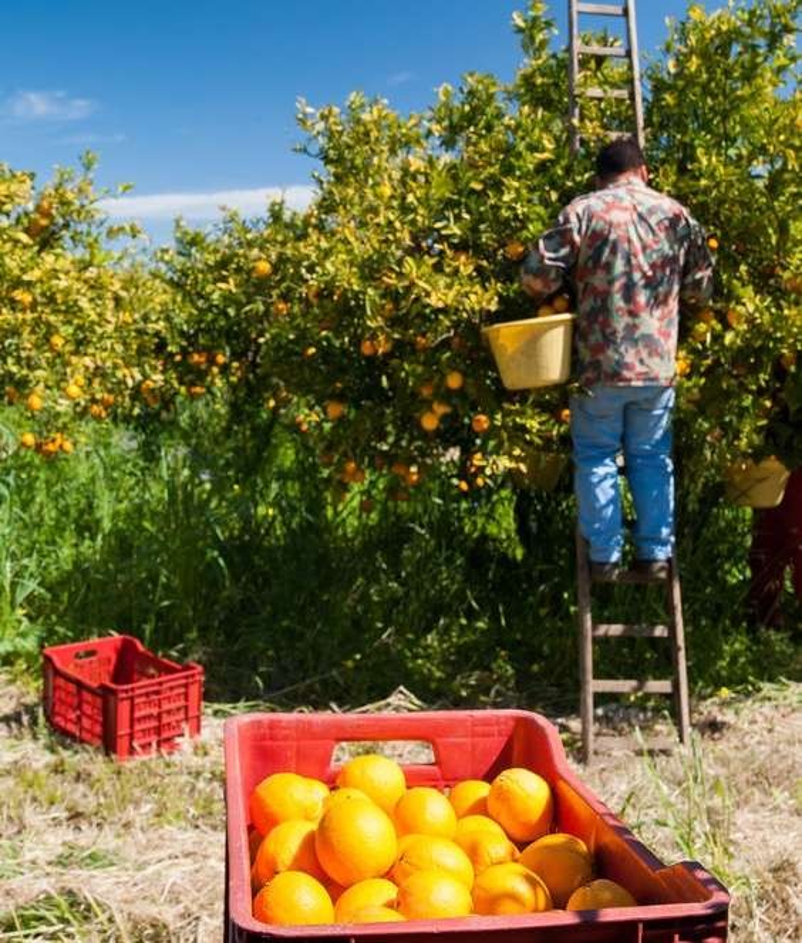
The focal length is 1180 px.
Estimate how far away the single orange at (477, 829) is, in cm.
170.4
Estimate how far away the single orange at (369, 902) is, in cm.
148.0
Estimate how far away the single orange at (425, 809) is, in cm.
171.8
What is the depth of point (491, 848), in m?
1.64
